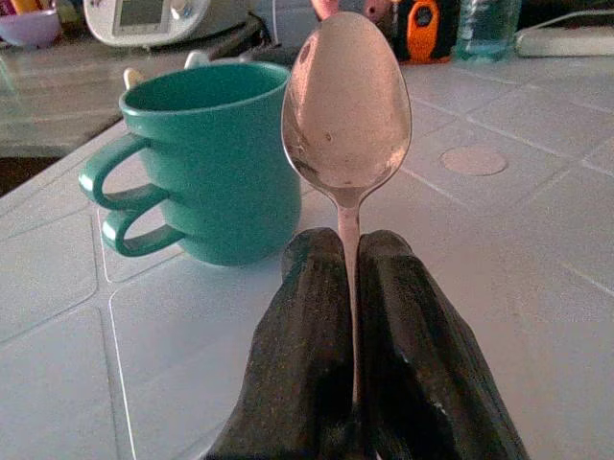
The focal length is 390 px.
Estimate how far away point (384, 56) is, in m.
0.12
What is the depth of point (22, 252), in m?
0.24
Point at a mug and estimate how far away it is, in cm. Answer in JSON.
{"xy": [203, 124], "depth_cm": 15.1}
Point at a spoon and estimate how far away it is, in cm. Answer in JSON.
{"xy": [346, 114], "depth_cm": 12.1}
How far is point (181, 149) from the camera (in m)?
0.16
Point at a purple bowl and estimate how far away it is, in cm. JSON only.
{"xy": [36, 28], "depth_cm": 86.0}
